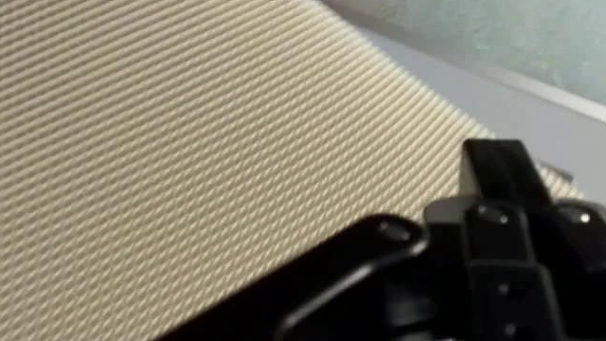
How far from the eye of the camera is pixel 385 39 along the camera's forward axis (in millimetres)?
2141

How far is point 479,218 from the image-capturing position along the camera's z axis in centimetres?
12.5

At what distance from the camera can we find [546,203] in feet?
0.43

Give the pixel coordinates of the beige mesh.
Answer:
(84, 106)

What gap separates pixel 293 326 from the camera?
9.9cm

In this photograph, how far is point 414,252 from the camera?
0.388 ft
